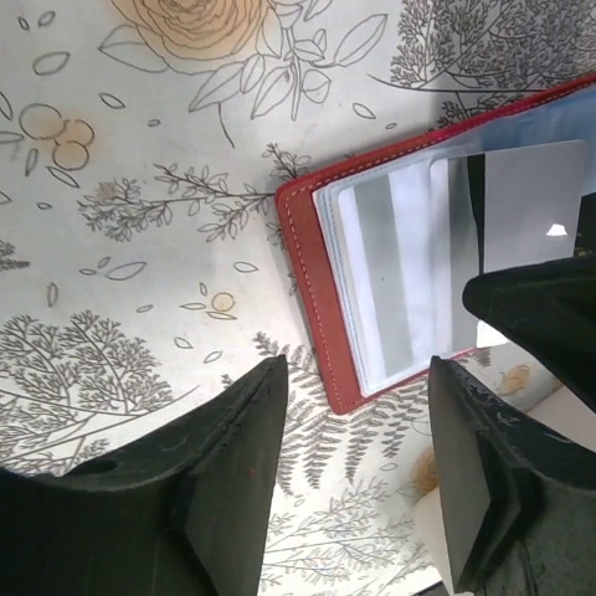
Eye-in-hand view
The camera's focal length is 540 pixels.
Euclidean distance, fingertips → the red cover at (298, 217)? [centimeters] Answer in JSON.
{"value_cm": 5.5}
